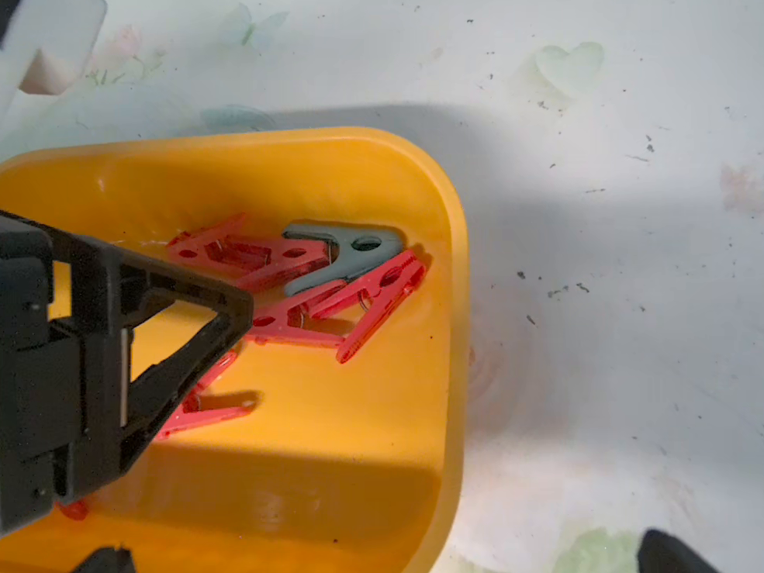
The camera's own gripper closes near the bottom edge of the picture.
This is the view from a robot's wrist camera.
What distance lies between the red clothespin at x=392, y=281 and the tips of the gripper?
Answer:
16 cm
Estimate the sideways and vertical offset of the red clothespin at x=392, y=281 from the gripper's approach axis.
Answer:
right by 1 cm, down by 3 cm
